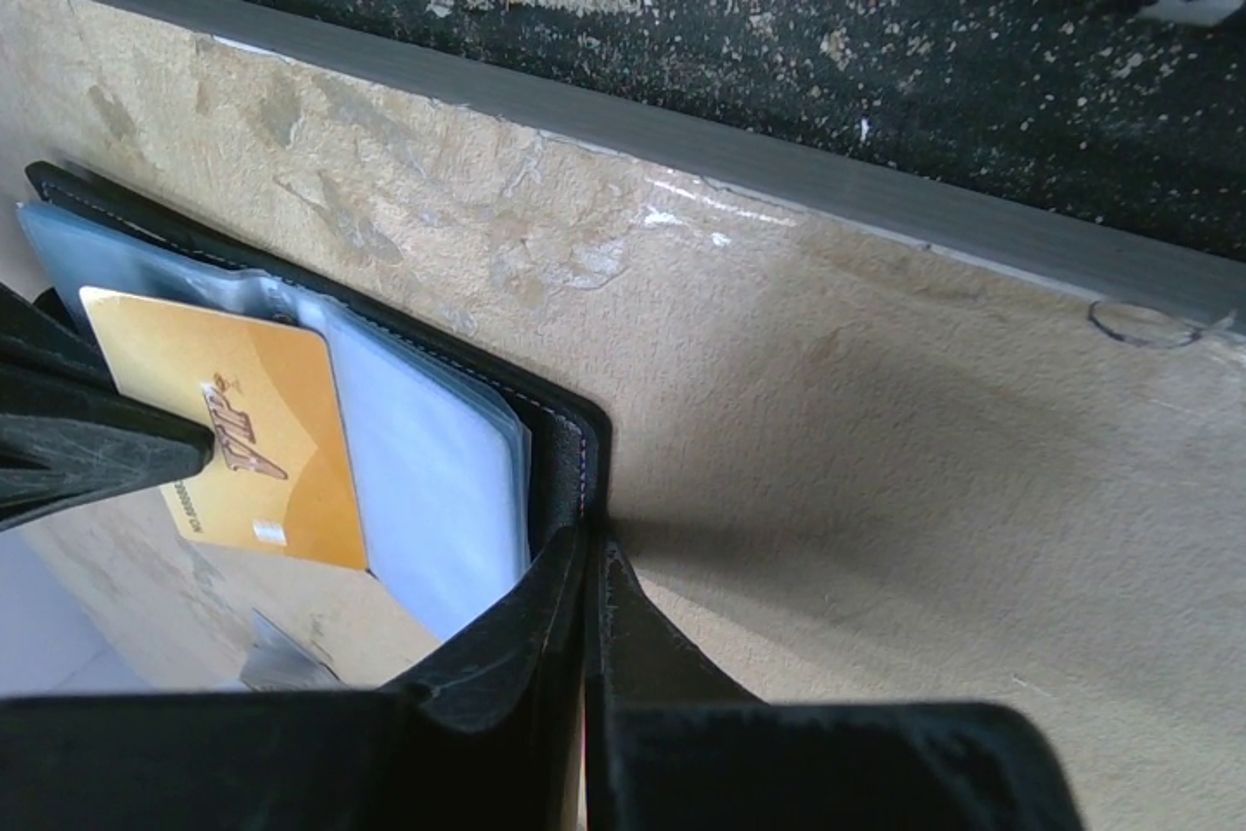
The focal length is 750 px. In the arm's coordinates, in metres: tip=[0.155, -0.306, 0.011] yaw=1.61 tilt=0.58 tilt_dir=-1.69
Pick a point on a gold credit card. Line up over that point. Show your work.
Gold credit card: pixel (227, 371)
Spot straight below the gripper: (599, 531)
Offset right in the picture ≈ -0.086 m
Offset up in the picture ≈ 0.015 m
Picture right, in the arm's axes = (cos(yaw), sin(yaw)) = (cos(1.61), sin(1.61)) = (-0.039, 0.999)
Picture up, in the arm's axes = (-sin(yaw), cos(yaw)) = (-0.999, -0.039)
Move = offset right × picture right + offset up × picture up = -0.086 × (-0.039, 0.999) + 0.015 × (-0.999, -0.039) = (-0.012, -0.086) m
Target = tip + move = (0.155, -0.306) + (-0.012, -0.086) = (0.143, -0.392) m
Distance to move = √((-0.012)² + (-0.086)²) = 0.087 m
Already lined up (within 0.02 m)? 0.087 ≥ 0.02, so no
